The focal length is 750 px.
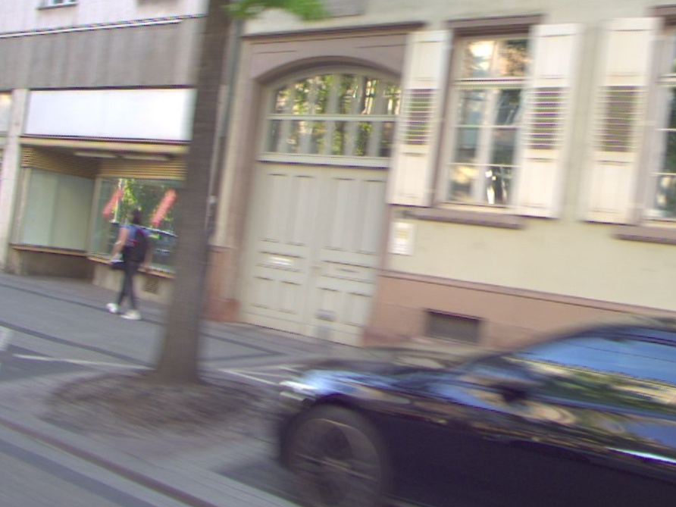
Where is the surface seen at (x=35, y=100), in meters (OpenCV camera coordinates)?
(-6.22, -3.05, 16.47)

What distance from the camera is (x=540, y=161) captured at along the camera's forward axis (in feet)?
30.1

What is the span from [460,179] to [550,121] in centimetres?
196

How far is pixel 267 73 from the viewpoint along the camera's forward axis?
12.4m

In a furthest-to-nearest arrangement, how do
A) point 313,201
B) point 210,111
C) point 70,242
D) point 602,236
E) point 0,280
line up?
point 70,242 → point 0,280 → point 313,201 → point 602,236 → point 210,111

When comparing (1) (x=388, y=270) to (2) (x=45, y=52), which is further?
(2) (x=45, y=52)

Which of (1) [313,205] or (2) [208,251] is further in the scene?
(1) [313,205]

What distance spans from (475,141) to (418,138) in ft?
5.46

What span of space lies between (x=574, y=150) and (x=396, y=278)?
2.97 metres

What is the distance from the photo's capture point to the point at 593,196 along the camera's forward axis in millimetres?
8705

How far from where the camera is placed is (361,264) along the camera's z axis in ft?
37.0

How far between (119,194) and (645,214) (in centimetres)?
1043

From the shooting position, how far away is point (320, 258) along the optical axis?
11793 mm

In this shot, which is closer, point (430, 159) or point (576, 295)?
point (576, 295)

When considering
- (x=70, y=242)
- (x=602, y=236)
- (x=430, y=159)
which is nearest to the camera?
(x=602, y=236)

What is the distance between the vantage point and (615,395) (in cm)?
505

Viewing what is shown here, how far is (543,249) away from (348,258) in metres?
3.34

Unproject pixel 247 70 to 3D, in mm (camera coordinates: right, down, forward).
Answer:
(-1450, -2907, 12661)

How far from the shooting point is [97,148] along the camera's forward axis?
14.9 meters

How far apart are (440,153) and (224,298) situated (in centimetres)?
446

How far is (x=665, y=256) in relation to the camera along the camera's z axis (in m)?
8.18

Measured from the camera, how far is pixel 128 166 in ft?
50.0

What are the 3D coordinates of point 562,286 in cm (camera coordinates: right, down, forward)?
(276, 39, 892)
